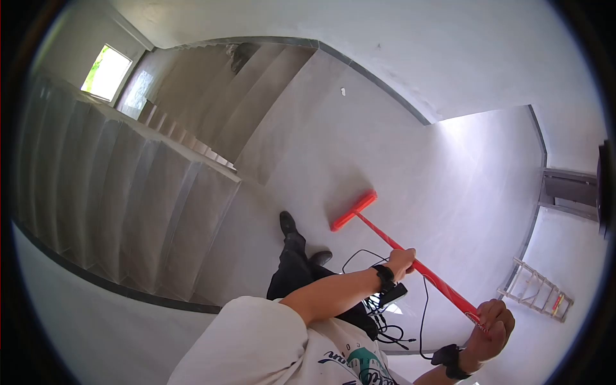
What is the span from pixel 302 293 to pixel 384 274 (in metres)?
0.185

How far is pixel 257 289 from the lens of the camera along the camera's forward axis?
4.428 ft

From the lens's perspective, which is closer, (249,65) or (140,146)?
(140,146)

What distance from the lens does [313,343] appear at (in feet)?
0.758

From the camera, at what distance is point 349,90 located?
122.1 centimetres

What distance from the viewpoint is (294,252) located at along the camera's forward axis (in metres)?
0.784

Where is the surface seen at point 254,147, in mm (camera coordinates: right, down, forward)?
(-373, -282, 1211)

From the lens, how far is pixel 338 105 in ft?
4.005

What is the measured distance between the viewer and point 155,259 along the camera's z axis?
2.960 ft

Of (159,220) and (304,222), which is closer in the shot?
(159,220)

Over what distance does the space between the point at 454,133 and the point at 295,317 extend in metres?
1.982

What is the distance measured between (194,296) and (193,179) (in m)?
0.921

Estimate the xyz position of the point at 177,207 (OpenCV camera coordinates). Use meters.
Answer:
(-0.762, 0.090, 0.927)

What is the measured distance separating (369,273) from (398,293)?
0.090 meters

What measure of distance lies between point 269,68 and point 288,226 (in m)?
1.134

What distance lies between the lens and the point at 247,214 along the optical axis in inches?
49.36

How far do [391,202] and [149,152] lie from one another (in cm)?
159.7

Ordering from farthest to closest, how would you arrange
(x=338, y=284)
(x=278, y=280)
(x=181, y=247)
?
1. (x=181, y=247)
2. (x=278, y=280)
3. (x=338, y=284)

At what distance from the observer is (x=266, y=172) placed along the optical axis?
1.224 metres

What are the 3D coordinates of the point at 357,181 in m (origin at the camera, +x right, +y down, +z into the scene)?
(0.296, -0.067, 1.278)

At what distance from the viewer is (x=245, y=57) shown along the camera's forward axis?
1432mm

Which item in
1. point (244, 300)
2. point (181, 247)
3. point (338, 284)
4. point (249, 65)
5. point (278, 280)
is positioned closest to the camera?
point (244, 300)
